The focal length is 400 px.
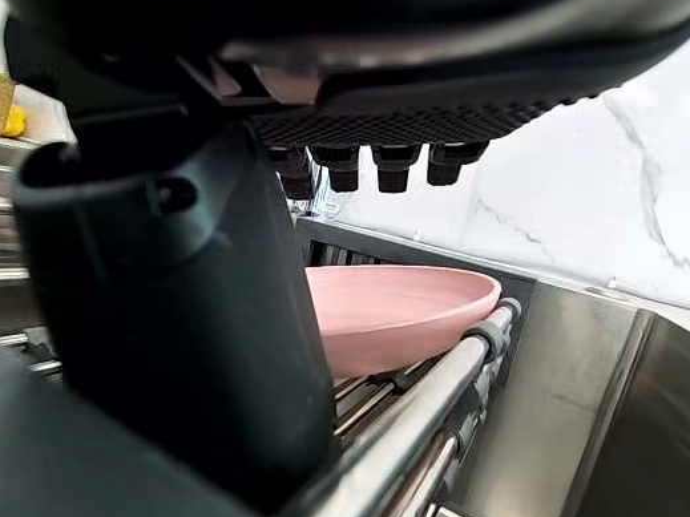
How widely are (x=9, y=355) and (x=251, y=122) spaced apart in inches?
1.75

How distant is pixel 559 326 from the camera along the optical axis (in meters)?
0.265

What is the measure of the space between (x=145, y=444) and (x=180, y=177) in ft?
0.119

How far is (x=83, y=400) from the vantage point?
54 millimetres

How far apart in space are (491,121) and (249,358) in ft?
0.190

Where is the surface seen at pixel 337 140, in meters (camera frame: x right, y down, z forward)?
(-0.002, -0.025, 0.084)

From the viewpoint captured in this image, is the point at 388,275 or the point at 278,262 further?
the point at 388,275

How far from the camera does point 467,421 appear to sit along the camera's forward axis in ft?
0.414

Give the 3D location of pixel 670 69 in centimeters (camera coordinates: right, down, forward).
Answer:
(31.9, -18.5, 37.1)

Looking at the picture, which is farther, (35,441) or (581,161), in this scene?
(581,161)

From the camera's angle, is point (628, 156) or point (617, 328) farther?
point (628, 156)

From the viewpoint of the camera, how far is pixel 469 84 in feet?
0.181

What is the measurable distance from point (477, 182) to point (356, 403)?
356mm

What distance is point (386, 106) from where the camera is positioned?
0.206 feet

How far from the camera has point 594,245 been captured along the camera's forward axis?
1.307 feet

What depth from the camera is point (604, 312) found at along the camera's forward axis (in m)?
0.255

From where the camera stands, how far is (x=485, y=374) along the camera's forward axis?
12.6 cm

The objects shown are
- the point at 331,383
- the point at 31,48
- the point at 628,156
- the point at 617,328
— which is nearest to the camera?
the point at 31,48

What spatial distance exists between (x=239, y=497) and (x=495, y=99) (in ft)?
0.226

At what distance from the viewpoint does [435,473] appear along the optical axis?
0.118 meters

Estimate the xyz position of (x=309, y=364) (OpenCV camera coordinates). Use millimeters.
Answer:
(-6, 18, 67)

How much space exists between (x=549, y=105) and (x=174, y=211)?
5.7 cm

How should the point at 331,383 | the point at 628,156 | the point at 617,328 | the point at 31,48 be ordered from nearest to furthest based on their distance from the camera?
the point at 31,48, the point at 331,383, the point at 617,328, the point at 628,156
